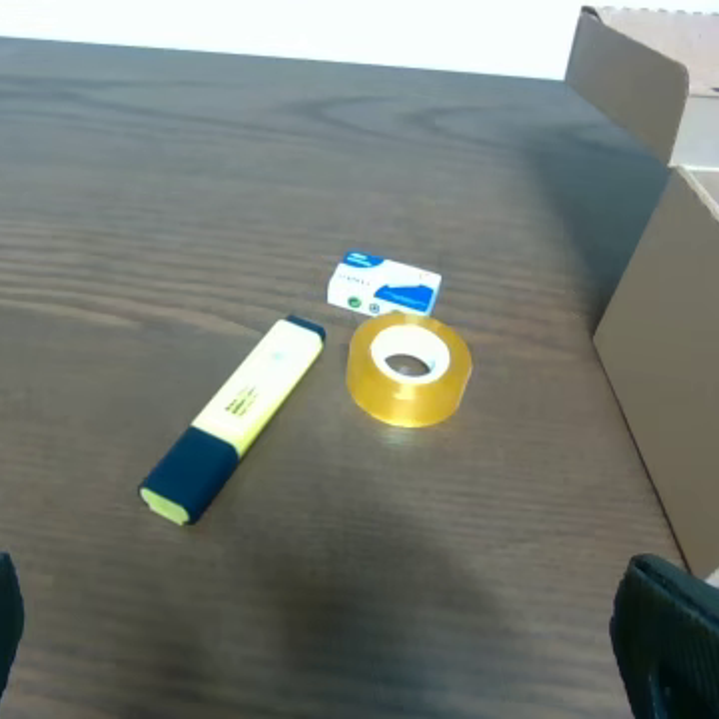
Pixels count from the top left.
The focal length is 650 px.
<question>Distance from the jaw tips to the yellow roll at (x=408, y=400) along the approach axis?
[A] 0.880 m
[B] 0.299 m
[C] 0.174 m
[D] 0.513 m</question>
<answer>[C]</answer>
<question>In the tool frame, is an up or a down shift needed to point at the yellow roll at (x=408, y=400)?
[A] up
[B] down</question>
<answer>[B]</answer>
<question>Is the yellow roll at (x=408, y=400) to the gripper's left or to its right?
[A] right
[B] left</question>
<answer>[A]</answer>
